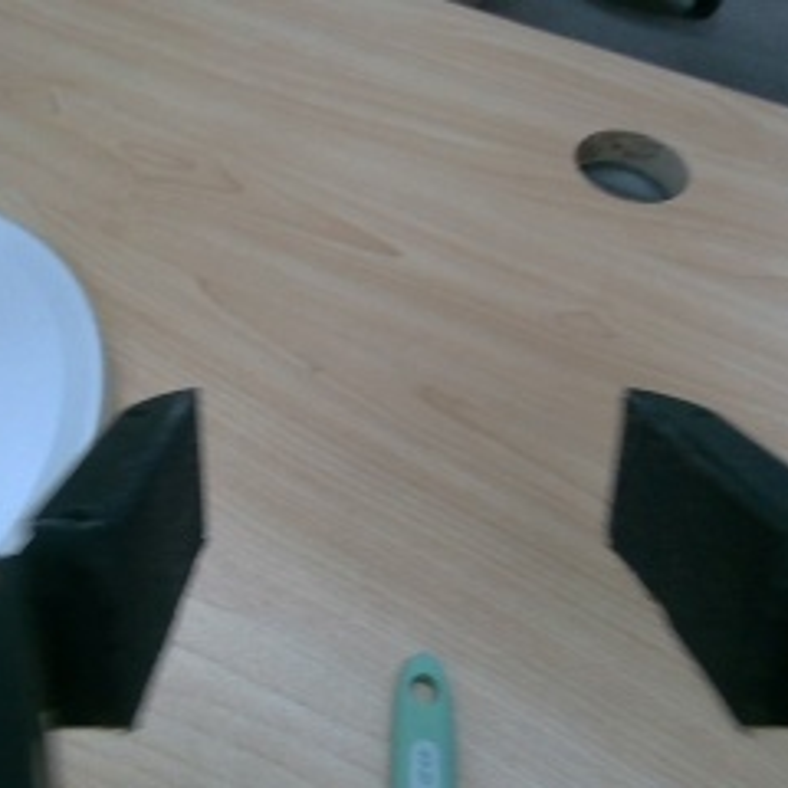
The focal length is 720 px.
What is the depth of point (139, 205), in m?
0.28
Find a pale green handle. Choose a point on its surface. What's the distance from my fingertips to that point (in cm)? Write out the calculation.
Where the fingertips would meet: at (406, 435), depth ≈ 11.2 cm
Pale green handle: at (418, 733), depth ≈ 17.2 cm
Forward = object depth - fingertip depth = 17.2 - 11.2 = 6.0 cm
Right of the fingertips ≈ 0.8 cm
Down from the fingertips ≈ 7.6 cm
Total distance = √(forward² + right² + down²) = √(6.0² + 0.8² + 7.6²) = 9.7 cm
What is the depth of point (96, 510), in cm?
6.9
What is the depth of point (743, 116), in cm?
33.6
